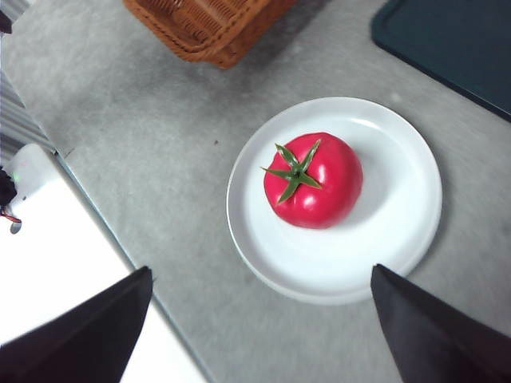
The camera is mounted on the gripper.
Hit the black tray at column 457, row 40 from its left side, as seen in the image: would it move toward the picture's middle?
no
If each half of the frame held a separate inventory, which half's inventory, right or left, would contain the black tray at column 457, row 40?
right
